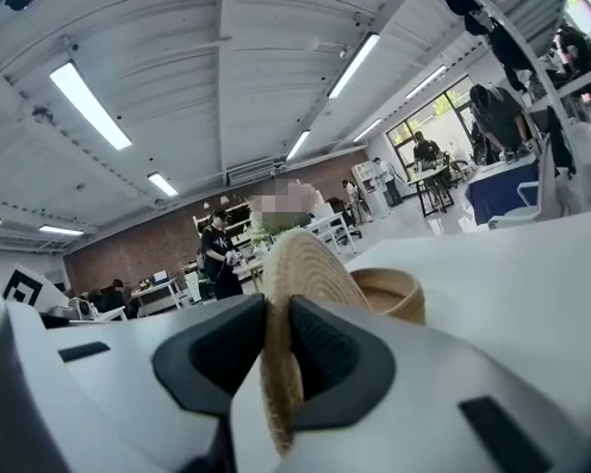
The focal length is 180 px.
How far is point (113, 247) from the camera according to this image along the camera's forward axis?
12.161ft

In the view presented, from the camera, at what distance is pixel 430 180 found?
10.364 ft

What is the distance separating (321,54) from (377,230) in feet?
11.53

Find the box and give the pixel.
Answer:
(393,293)

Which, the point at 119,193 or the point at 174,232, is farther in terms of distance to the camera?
the point at 174,232

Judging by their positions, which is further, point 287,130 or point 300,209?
point 287,130

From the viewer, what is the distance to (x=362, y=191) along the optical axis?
4.95 m

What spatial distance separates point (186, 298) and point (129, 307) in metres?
1.40

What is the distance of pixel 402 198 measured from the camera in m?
4.91

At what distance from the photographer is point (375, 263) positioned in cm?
63.3

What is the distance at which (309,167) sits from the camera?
4926 mm

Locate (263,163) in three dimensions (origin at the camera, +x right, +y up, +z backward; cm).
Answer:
(-83.8, 195.2, -449.9)

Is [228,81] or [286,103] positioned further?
[286,103]

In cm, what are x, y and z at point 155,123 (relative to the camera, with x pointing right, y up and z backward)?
(-185.0, 144.9, -165.4)

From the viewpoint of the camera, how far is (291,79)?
2.03 meters

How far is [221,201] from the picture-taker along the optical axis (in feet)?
14.67

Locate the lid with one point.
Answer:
(297, 265)

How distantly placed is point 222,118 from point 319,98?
6.404 ft

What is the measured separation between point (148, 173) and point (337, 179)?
4746 millimetres
